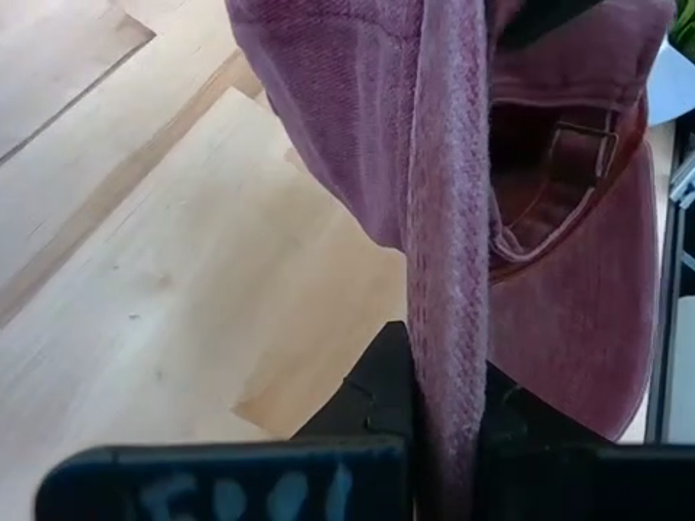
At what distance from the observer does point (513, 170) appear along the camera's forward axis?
155 mm

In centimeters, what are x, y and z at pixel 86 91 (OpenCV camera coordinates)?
(-12.0, -7.8, 22.3)

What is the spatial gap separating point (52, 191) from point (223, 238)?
0.070 metres

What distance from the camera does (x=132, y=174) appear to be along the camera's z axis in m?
0.217

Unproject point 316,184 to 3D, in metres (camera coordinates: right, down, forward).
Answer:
(-0.016, -0.040, 0.252)

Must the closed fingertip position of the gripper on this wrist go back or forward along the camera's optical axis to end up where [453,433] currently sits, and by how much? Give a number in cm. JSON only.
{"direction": "back", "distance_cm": 4.0}

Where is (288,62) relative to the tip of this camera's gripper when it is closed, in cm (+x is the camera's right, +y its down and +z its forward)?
(-3.2, -6.7, 0.4)

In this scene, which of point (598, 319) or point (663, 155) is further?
point (663, 155)

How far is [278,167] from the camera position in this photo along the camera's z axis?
248 mm

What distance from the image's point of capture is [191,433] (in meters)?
0.189

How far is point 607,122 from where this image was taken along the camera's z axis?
0.149 metres

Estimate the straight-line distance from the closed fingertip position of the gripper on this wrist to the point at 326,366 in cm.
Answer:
11.8

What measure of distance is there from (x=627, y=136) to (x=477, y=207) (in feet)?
0.377

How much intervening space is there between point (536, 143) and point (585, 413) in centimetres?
9.3

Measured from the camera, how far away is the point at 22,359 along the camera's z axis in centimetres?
17.8

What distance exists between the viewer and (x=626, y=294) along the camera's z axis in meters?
0.158

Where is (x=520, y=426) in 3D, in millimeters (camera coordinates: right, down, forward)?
(23, 22, 61)

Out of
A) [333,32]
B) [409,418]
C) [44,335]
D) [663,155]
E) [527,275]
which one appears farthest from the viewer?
[663,155]

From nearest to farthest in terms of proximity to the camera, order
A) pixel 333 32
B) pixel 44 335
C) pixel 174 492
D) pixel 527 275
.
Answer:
pixel 174 492, pixel 333 32, pixel 527 275, pixel 44 335

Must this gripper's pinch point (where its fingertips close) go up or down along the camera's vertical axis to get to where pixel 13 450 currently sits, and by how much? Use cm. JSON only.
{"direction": "down", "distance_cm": 4.6}

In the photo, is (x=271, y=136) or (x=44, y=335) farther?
(x=271, y=136)

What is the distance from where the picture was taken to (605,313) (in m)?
0.157

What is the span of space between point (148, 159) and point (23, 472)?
133 mm

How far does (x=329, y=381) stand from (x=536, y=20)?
0.541 feet

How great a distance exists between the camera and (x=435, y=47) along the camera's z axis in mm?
71

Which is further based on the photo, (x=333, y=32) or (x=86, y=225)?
(x=86, y=225)

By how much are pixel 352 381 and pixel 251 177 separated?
0.597 feet
